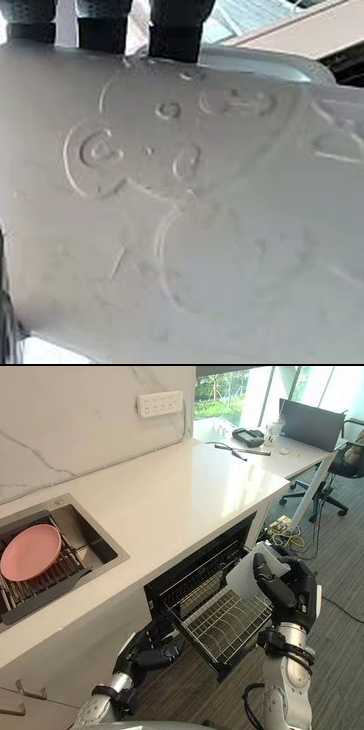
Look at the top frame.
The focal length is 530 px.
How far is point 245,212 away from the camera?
0.086 metres

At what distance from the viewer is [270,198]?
8.6 centimetres

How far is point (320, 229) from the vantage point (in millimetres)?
83

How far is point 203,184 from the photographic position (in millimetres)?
88

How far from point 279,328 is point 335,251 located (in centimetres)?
1.3

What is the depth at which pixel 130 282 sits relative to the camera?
0.087 metres

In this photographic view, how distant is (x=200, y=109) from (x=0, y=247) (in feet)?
0.146

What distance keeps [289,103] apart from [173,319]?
1.54 inches

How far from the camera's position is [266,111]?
0.092 metres

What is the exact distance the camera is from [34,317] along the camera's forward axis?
0.303 feet

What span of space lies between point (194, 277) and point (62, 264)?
2.2 centimetres

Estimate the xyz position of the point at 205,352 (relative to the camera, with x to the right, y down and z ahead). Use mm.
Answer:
(3, 25, 86)

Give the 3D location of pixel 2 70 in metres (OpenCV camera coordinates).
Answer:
(-0.039, -0.024, 0.108)

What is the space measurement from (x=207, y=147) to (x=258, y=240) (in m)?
0.017

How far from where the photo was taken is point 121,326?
8.7 centimetres

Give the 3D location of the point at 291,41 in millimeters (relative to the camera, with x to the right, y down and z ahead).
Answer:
(129, -169, 658)

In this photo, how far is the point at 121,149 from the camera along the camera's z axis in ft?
0.306

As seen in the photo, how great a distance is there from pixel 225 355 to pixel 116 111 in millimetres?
44
